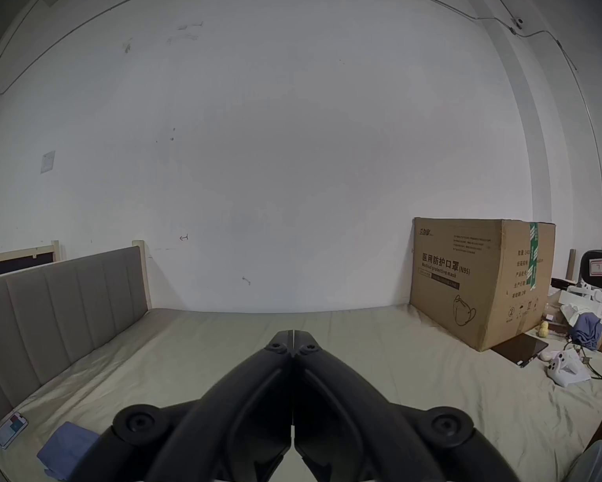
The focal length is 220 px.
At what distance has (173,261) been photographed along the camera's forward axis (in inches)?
42.35

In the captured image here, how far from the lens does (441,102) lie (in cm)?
109.5

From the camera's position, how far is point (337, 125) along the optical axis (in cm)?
107.7

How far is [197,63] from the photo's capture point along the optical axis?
971 millimetres

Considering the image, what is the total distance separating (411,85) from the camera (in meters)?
1.074

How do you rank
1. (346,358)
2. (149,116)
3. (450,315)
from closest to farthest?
(346,358), (450,315), (149,116)

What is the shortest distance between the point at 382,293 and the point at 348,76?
1.271 m

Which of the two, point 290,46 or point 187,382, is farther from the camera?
point 290,46

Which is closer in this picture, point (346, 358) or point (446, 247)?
point (346, 358)

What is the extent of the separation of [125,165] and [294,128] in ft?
3.289

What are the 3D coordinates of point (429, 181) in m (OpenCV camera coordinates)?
(0.758, -0.342, 1.145)

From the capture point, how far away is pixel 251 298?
44.31 inches

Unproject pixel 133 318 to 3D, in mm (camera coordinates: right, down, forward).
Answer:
(-823, 391, 859)

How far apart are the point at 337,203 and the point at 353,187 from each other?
12.0 centimetres

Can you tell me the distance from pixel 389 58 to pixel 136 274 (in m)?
1.971

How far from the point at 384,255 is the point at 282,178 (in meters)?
0.678

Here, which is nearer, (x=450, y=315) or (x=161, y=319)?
(x=450, y=315)

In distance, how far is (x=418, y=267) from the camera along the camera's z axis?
1.119m

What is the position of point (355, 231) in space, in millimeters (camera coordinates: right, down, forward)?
(284, -48, 1140)

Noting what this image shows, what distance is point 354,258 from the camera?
1153mm

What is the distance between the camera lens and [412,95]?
3.548 feet

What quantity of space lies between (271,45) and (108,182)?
128.9 cm

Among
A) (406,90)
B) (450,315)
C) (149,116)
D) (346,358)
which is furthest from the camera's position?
(406,90)
